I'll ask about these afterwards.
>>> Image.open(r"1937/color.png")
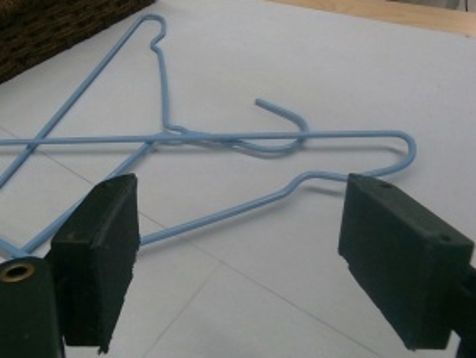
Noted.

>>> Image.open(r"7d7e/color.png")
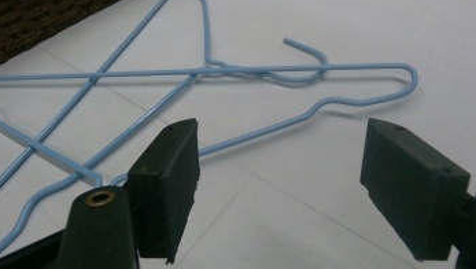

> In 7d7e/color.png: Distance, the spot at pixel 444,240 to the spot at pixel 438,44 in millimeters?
228 millimetres
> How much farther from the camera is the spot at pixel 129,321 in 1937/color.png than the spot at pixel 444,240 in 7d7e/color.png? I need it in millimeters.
103 millimetres
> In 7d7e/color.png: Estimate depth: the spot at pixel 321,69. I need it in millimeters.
232 millimetres
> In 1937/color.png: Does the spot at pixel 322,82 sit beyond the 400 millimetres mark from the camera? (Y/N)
N
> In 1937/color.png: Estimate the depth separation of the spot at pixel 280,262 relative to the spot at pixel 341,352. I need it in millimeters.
31 millimetres
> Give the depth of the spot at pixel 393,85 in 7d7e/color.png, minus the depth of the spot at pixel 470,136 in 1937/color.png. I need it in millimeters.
-33 millimetres
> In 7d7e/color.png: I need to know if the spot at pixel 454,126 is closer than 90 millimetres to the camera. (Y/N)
N
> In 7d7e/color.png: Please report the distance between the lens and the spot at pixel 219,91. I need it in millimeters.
237 millimetres
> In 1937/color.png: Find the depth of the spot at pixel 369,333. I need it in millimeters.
165 millimetres
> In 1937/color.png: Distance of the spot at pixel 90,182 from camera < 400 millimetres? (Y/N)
Y
